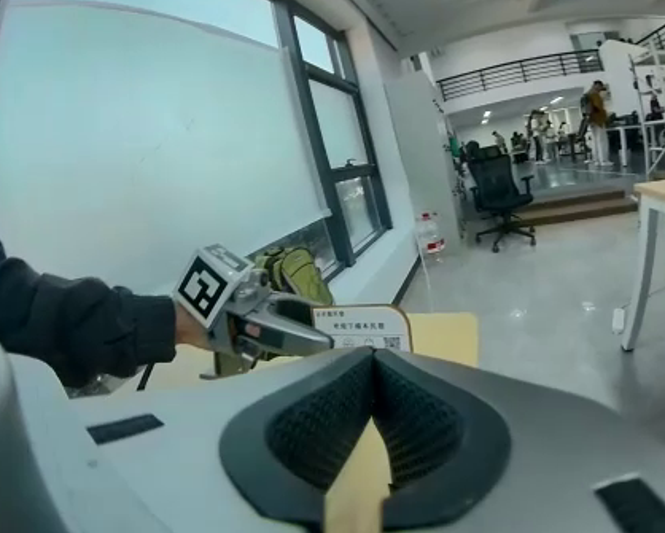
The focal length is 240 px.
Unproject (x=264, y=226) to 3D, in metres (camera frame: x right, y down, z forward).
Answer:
(-0.361, -0.205, 1.267)

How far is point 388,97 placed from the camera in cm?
188.3

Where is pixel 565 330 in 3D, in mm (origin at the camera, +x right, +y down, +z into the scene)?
(1171, 381, 887)

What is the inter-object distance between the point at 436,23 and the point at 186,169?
343.9 centimetres

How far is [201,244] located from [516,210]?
2.995 metres

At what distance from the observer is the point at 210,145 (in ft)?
3.304

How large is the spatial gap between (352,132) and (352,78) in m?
0.629

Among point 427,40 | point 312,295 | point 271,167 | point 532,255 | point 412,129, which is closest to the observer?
point 312,295

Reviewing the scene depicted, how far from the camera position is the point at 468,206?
3028 millimetres

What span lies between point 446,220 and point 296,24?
7.216 feet

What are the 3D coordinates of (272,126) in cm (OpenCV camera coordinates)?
(-38.1, -81.5, 129.0)

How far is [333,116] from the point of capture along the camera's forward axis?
175.3cm

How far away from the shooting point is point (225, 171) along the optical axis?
107.5 centimetres

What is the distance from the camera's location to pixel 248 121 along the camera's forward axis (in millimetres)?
1159

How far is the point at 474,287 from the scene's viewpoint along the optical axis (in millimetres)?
1563

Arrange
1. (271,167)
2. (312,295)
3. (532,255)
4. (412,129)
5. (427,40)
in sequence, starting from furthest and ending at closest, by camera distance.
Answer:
(427,40)
(412,129)
(532,255)
(271,167)
(312,295)

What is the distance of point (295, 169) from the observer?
1446 millimetres

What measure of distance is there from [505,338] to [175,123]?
74.43 inches

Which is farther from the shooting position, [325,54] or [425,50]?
[425,50]

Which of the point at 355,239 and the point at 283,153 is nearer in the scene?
the point at 283,153

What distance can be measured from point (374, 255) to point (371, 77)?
172.2 centimetres

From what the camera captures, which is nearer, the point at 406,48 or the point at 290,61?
the point at 290,61

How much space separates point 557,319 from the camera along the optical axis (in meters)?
0.974
